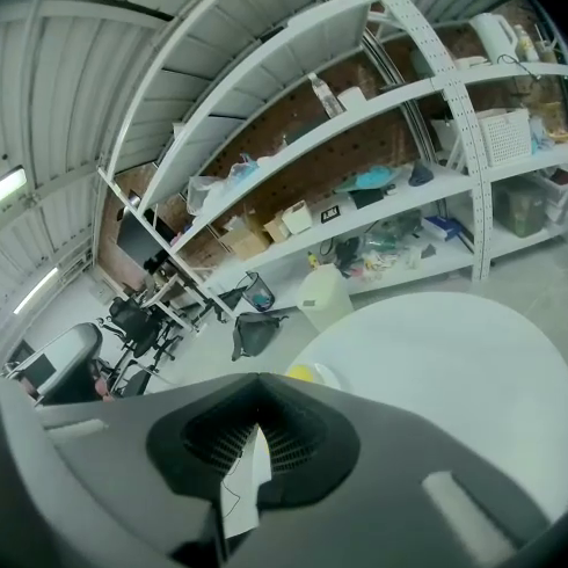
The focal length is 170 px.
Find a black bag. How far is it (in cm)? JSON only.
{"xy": [255, 330], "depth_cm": 138.8}
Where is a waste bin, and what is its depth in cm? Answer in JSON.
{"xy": [325, 304], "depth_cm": 78.7}
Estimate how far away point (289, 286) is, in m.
1.44
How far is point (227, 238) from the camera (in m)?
1.11
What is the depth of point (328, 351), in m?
0.31
